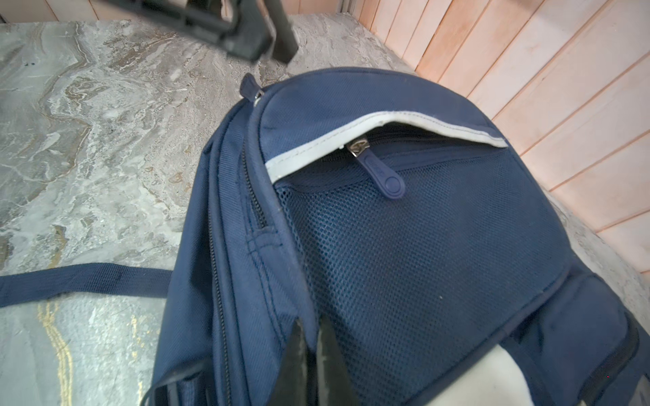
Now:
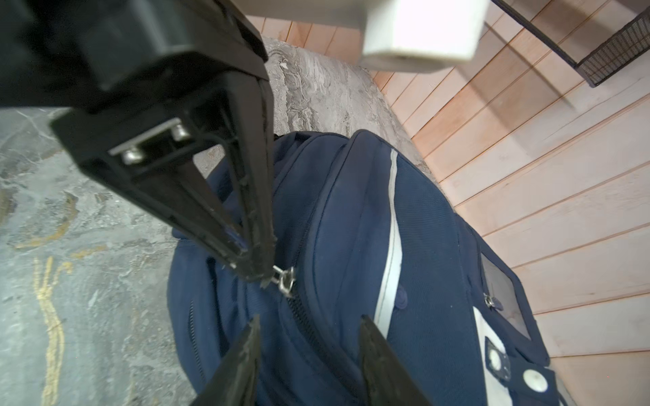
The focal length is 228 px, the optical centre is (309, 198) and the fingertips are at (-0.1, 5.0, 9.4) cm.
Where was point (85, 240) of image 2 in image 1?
[77, 264]
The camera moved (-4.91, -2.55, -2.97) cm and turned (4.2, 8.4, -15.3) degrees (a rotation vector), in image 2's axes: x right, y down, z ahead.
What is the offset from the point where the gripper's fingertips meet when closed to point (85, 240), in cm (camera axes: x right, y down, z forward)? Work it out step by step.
In image 1: (77, 264)
Lens distortion: small
Without the rotation = (77, 264) rotated by (-4.2, -8.4, 15.3) degrees = (-23, 214)
Disparity in x = -23 - 85 = -108 px
Pixels from centre = -23 - 309 = -332 px
Depth = (focal length × move right - pixels from centre × move ahead) / disparity = (228 × (-4.91) - (-332) × (-2.97)) / (-108) = (-1119.48 - 986.04) / (-108) = -2105.52 / (-108) = 19.5 cm
Right of the camera ≈ -19.2 cm
Down from the camera ≈ 3.4 cm
From the fingertips = (right, down, depth) - fingertips = (-19.2, 3.4, 19.5) - (-0.1, 5.0, 9.4) = (-19.1, -1.6, 10.1) cm
Between the fingers? no
